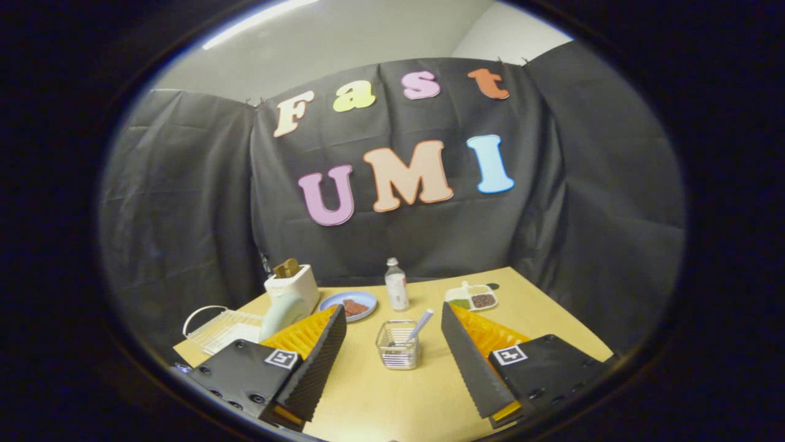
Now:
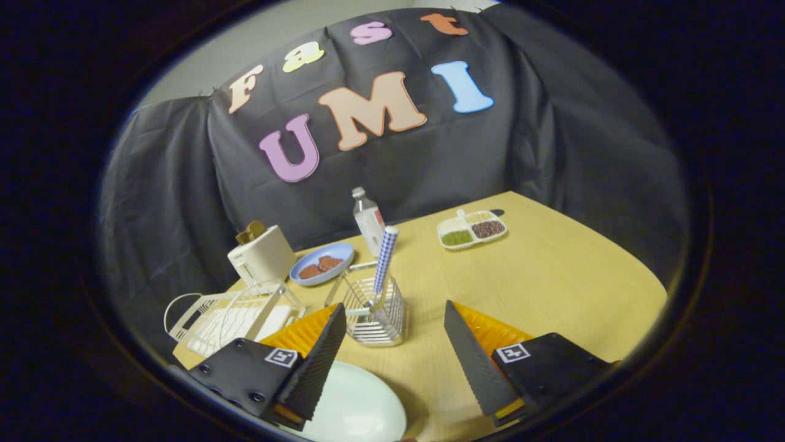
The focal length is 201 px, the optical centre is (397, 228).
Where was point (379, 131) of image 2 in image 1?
[411, 200]
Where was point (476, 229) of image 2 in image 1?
[474, 299]
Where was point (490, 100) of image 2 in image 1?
[511, 182]
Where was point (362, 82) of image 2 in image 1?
[404, 145]
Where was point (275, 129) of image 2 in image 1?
[317, 171]
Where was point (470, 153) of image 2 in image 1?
[483, 230]
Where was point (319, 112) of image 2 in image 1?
[362, 167]
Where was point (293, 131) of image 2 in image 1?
[334, 179]
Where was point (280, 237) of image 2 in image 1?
[310, 276]
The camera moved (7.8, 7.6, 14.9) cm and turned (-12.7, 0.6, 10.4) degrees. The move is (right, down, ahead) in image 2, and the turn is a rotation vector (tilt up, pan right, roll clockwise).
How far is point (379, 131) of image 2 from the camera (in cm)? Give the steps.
Same point in image 1: (411, 200)
Lens distortion: too large to triangulate
Depth by eye: about 68.6 cm
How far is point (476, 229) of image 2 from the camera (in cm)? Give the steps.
Same point in image 1: (474, 299)
Lens distortion: too large to triangulate
Depth by eye: about 43.2 cm
